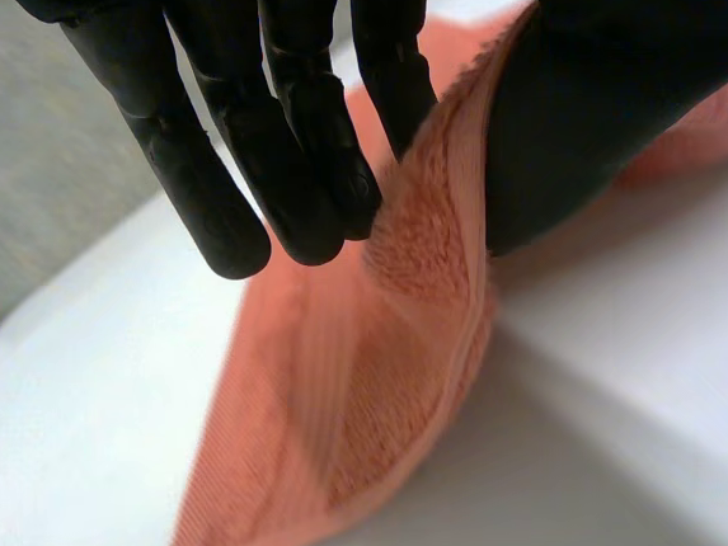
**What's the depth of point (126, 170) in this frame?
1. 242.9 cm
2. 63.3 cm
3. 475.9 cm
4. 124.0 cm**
2

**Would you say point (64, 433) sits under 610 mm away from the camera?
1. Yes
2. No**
1

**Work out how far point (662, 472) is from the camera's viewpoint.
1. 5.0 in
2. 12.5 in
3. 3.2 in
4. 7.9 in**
1

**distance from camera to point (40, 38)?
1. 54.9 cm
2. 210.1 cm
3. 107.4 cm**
1

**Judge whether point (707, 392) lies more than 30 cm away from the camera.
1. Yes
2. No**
2

